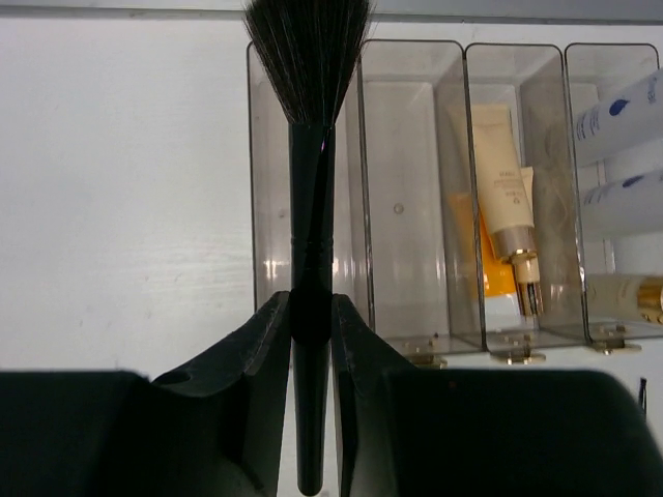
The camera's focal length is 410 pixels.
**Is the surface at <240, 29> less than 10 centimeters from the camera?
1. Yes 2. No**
2.

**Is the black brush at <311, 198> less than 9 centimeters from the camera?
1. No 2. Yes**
1.

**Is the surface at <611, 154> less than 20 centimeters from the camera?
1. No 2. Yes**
1.

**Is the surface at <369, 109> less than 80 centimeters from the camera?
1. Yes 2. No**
1.

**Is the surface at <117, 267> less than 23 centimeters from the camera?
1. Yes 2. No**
2.

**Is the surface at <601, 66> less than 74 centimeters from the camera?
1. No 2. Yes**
2.

